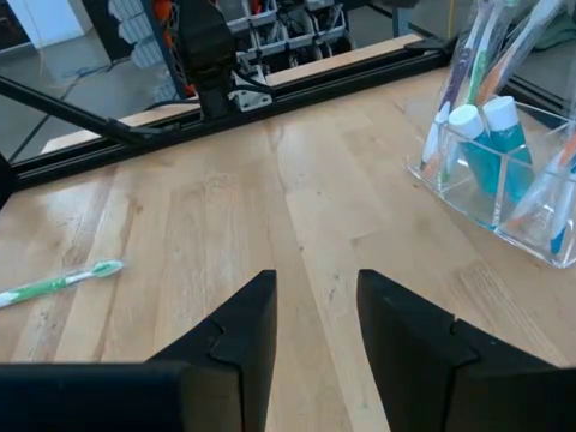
the green-and-white toothbrush near <33, 289> offset from fingertips: Left: 10.7 inches, down: 6.2 inches, forward: 10.1 inches
the holder near <491, 178> distance (gripper tips): 10.6 inches
